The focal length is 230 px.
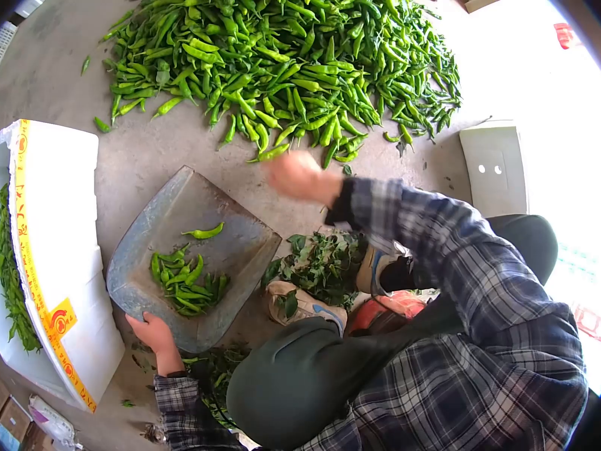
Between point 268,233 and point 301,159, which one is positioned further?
point 268,233

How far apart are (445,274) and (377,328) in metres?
0.356

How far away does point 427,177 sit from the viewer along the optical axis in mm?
608

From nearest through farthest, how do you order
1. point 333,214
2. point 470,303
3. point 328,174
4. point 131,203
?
point 470,303 < point 328,174 < point 333,214 < point 131,203

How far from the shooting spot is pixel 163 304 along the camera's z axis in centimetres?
46.6

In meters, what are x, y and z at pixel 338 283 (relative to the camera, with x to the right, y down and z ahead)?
(0.098, 0.146, 0.567)

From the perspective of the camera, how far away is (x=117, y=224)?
0.428m

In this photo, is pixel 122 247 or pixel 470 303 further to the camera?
pixel 122 247

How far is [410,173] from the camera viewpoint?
58.8cm

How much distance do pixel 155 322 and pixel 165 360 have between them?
7.6 cm

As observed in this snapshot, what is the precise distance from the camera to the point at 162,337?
0.332m

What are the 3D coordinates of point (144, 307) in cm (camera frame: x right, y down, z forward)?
(-34.4, 17.8, 40.0)

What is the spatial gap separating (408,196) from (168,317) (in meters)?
0.540

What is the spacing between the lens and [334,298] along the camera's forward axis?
1.859ft

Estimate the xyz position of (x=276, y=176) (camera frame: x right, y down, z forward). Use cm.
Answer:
(-3.9, -8.2, 37.6)

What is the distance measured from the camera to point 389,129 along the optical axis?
1.793 ft

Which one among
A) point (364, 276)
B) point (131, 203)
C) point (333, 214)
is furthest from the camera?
point (364, 276)

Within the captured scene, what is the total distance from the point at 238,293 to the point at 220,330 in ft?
0.304

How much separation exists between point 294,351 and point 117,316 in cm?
57.5

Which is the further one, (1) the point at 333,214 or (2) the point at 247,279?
(2) the point at 247,279

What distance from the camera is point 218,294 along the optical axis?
0.500 meters

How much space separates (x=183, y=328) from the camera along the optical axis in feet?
1.475

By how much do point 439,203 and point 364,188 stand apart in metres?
0.106
